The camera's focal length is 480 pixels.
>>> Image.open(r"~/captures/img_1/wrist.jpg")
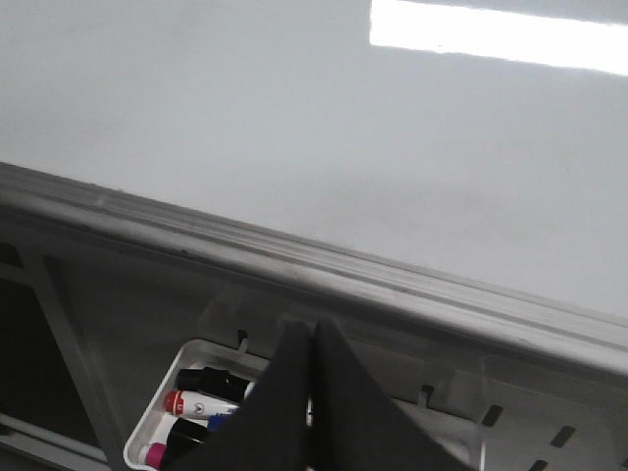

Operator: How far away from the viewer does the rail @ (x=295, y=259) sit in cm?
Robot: about 21.1 centimetres
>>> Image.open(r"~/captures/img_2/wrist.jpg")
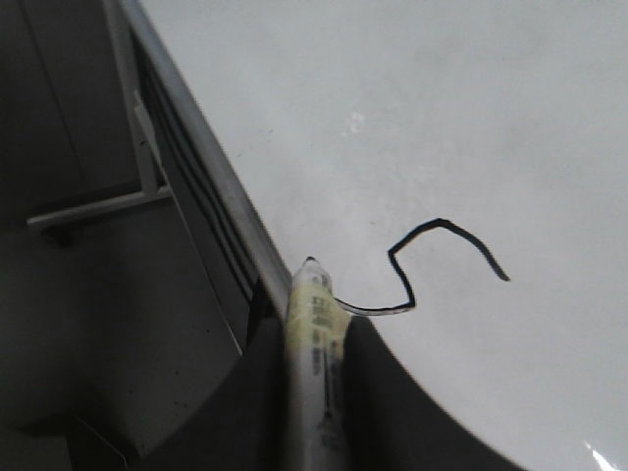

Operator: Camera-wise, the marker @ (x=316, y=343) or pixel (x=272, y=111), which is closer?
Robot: the marker @ (x=316, y=343)
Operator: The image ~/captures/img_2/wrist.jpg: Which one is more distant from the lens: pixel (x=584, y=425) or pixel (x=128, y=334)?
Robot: pixel (x=128, y=334)
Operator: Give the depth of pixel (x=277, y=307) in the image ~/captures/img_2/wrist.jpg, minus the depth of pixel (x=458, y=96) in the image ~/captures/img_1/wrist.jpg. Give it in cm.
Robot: 11.7 centimetres
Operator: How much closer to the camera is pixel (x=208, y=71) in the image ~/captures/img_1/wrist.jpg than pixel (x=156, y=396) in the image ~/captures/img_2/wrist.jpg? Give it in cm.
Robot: 89.2 centimetres
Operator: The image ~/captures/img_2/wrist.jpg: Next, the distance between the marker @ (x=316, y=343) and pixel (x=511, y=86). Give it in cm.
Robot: about 22.4 centimetres
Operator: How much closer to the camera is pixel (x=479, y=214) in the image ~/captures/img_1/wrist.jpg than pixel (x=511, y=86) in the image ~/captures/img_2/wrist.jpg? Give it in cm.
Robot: 7.4 centimetres
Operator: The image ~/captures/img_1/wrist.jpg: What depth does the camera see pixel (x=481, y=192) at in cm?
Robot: about 19.6 centimetres
